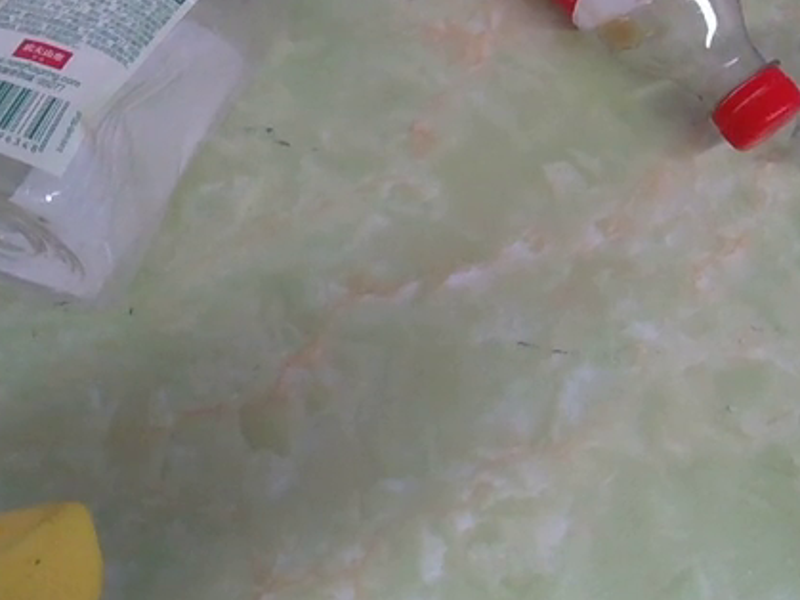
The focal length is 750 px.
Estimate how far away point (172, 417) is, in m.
0.227
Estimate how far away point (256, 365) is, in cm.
23.8
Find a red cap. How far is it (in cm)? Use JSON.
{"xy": [768, 100], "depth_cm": 26.5}
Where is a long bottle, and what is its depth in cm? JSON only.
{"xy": [33, 159], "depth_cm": 16.7}
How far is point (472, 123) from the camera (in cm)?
28.9
